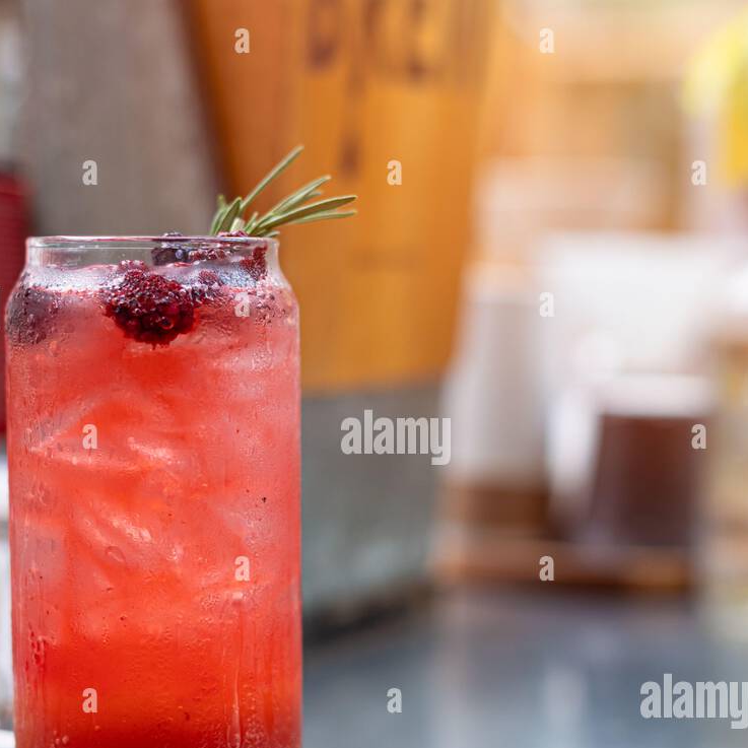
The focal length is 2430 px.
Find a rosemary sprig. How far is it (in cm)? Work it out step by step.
Position in the image: (282, 209)
Endpoints: (212, 219), (356, 196)
Size in the image = √((356 - 212)² + (219 - 196)²) = 146 px
Actual size ≈ 3.4 cm
Depth = focal length × actual size / size in the image = 2430 × 3.4 / 146 = 56.6 cm
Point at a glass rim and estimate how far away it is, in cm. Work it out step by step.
Position in the image: (146, 242)
Endpoints: (25, 242), (276, 242)
Size in the image = 276 - 25 = 251 px
Actual size ≈ 5.6 cm
Depth = focal length × actual size / size in the image = 2430 × 5.6 / 251 = 54.2 cm
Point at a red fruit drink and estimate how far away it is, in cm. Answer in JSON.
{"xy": [154, 534], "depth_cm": 53.4}
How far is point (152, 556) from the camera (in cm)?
53.4
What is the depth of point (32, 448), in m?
0.544
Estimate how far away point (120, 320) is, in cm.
53.0
